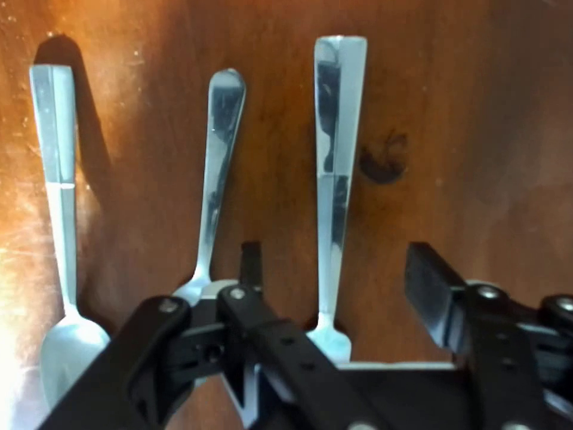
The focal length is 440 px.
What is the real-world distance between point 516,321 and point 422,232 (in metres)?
0.084

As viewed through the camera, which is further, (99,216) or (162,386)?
(99,216)

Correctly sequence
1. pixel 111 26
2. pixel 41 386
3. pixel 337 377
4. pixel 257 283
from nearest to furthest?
1. pixel 337 377
2. pixel 257 283
3. pixel 111 26
4. pixel 41 386

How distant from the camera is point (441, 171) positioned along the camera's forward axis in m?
0.183

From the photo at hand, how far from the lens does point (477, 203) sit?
0.189 metres

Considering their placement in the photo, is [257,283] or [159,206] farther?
[159,206]

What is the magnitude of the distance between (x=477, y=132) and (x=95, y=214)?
158 millimetres

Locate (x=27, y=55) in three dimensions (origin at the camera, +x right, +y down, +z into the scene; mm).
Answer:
(-96, -59, 156)

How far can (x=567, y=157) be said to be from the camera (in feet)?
0.609

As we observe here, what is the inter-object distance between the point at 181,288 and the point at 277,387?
11.2 cm

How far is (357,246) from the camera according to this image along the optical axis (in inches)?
7.52

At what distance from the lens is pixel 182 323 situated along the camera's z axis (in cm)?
10.9

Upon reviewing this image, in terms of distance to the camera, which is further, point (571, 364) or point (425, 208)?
point (425, 208)

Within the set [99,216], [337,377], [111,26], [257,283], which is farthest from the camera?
[99,216]

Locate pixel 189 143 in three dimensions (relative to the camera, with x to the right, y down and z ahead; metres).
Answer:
(-0.039, -0.029, 0.171)

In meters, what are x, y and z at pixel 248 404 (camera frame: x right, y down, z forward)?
(-0.009, 0.046, 0.106)

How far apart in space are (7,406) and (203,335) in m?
0.162

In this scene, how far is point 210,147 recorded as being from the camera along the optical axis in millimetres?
172

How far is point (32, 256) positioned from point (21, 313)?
30mm

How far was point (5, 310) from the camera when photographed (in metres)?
0.190

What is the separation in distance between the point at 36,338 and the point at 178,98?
0.427 feet

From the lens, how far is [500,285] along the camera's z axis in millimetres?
203

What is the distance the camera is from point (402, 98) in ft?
0.563
